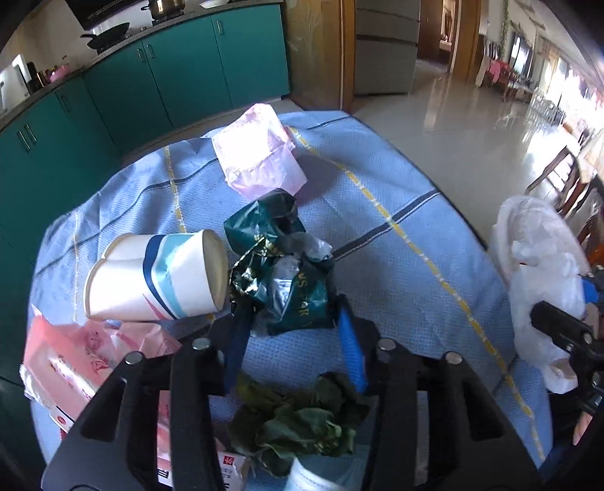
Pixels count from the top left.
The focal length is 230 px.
(1) Looking at this photo, what's the depth of point (369, 261) (cm)? Digits only.
Solution: 16.6
(2) Is point (145, 153) in excess of 80 cm from the lens?
Solution: yes
(3) Distance of point (201, 99) from the lens (cm)? Digits only.
Solution: 121.8
(4) What's farther from the viewpoint: point (274, 118) or point (182, 303)?
Solution: point (274, 118)
(5) distance camera point (352, 206)
Report lengths in cm. Digits only.
Solution: 19.5
(6) Can you measure point (274, 118) to point (352, 206) (cm)? Digits only.
Solution: 9.8
(7) Camera-to-point (273, 366) range (cm)? Digits only.
Solution: 13.1
